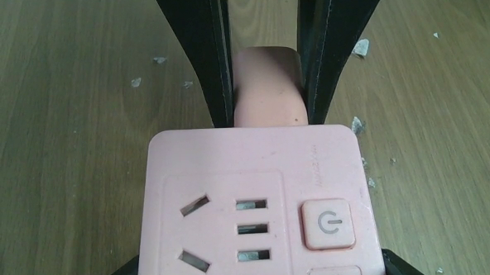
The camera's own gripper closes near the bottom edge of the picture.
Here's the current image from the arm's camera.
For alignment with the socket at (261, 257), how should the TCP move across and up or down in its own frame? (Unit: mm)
Left 1 mm, up 17 mm
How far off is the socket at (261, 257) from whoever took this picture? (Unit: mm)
Approximately 77 mm
